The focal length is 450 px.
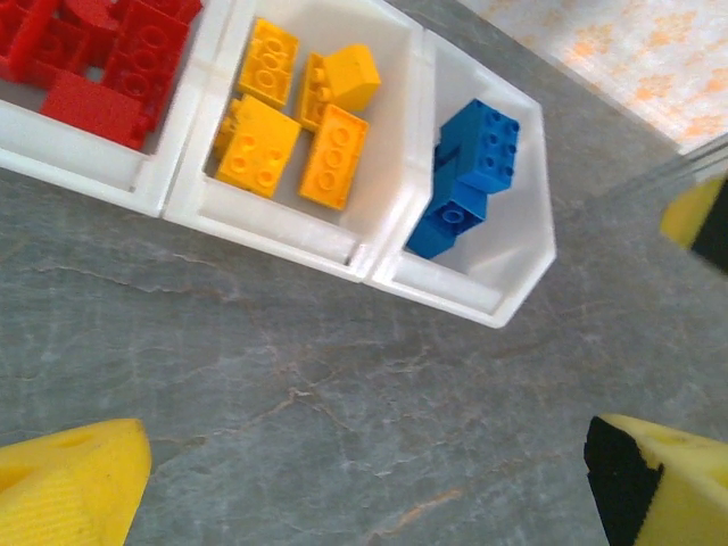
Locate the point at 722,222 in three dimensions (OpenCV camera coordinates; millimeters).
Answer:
(152, -21, 184)

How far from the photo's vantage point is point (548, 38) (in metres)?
0.583

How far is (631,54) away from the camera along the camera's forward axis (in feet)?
1.974

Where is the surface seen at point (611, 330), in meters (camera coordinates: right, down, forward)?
(0.259, 0.058, 0.454)

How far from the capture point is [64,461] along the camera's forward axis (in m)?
0.072

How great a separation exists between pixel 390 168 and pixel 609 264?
34.7 cm

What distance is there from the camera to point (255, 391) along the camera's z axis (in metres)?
0.251

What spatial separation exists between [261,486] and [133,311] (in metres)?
0.114

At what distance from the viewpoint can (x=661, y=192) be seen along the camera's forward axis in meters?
0.633

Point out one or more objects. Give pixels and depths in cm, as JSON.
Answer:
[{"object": "bins", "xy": [375, 267], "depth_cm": 27.3}]

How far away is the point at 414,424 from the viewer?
0.298 meters

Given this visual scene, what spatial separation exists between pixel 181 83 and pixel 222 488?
0.650 feet

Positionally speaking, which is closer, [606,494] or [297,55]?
[606,494]

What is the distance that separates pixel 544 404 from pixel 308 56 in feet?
1.081

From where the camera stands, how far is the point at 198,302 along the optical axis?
0.824ft

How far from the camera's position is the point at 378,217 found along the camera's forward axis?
265 mm

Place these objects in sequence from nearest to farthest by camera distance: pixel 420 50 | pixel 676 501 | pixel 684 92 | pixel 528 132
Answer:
pixel 676 501 < pixel 420 50 < pixel 528 132 < pixel 684 92

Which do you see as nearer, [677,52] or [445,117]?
[445,117]
